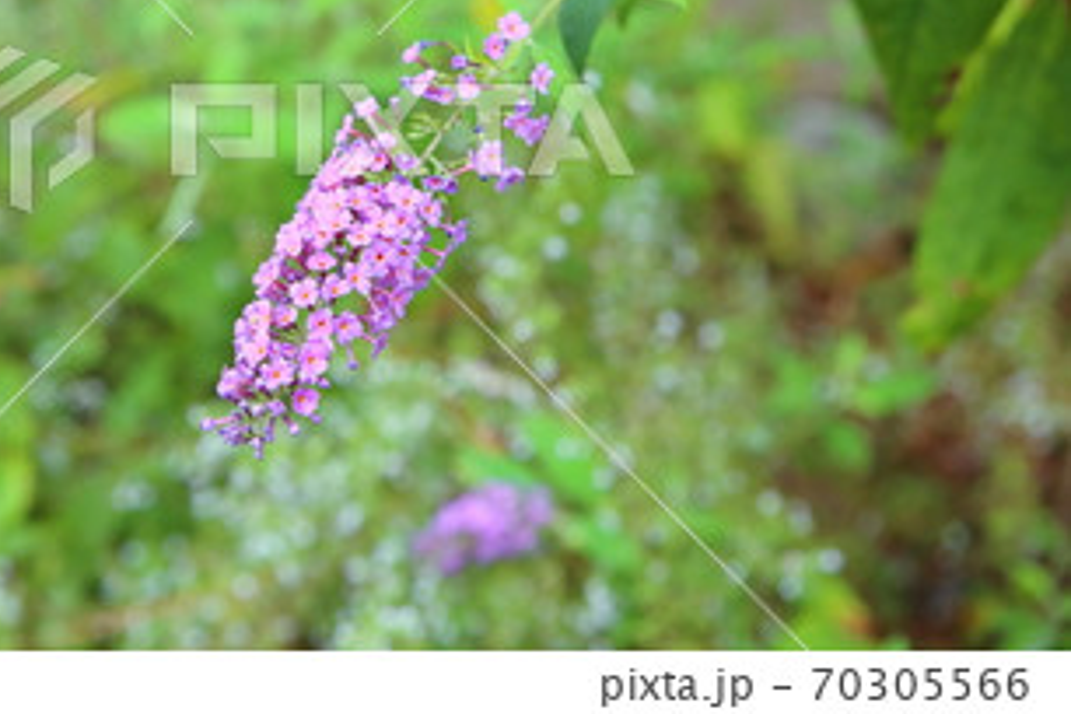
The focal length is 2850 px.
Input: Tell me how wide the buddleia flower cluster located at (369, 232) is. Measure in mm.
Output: 41 millimeters or so.
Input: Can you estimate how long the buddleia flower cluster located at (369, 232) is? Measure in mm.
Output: Somewhere around 136 millimeters.
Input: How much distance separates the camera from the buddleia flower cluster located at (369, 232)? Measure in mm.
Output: Estimated at 744 millimeters.
